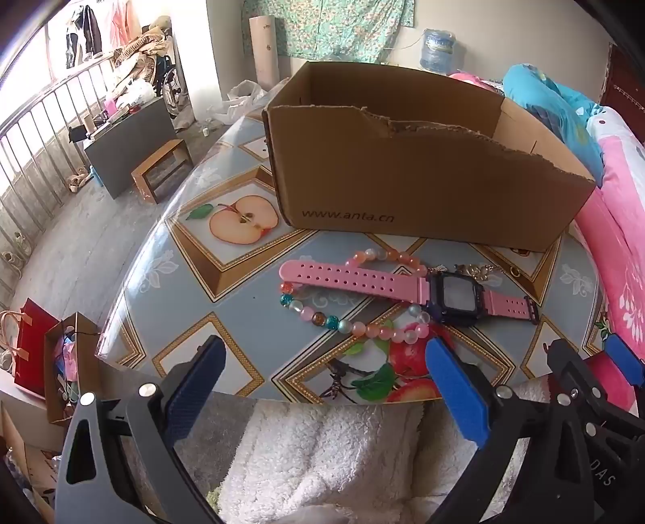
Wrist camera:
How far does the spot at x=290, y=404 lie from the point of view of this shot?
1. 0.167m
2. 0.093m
1. 0.167m

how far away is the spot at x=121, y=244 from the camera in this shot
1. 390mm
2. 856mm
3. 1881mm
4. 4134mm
2. 856mm

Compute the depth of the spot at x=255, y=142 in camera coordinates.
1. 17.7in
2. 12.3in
2. 12.3in

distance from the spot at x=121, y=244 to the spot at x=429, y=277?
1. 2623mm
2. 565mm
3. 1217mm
3. 1217mm

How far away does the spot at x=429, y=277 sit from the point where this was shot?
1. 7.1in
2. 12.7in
1. 7.1in

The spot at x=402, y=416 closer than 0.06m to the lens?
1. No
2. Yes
1. No

